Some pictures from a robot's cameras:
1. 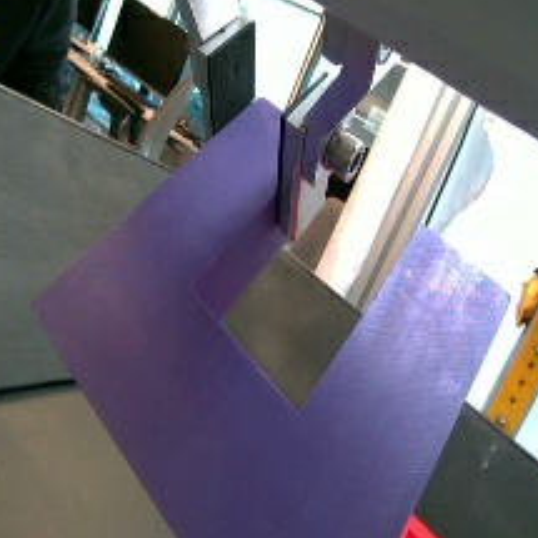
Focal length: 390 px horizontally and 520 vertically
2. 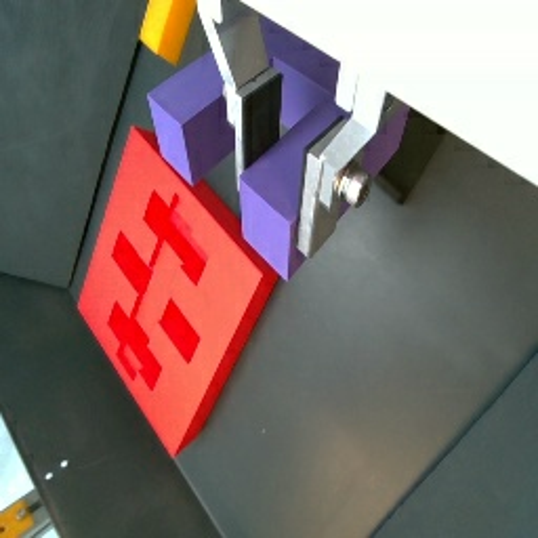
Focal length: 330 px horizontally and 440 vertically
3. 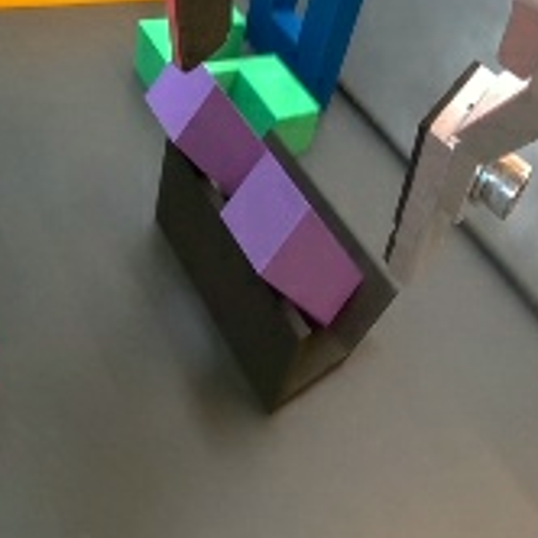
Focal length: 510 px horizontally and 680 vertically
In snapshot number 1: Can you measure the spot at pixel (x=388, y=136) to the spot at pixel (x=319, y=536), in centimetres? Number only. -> 53.6
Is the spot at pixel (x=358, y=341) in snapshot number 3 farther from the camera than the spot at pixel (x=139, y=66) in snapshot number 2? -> Nope
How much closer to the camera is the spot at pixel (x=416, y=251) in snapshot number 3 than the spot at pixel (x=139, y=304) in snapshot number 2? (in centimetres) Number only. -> 33.0
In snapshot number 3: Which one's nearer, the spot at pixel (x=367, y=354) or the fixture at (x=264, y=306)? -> fixture at (x=264, y=306)
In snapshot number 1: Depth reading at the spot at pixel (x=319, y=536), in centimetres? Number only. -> 12.6
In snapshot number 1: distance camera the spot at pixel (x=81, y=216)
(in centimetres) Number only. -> 39.3
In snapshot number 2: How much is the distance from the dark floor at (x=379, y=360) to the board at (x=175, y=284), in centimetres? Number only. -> 24.2
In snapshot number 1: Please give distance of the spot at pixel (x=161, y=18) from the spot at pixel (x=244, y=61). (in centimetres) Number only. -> 304.0
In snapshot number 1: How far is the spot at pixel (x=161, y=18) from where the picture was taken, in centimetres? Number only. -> 281.7
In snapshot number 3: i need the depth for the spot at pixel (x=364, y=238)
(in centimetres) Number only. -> 36.9
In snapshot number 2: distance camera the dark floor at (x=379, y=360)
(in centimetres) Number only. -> 34.4
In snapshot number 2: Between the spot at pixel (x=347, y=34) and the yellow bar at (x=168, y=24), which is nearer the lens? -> spot at pixel (x=347, y=34)
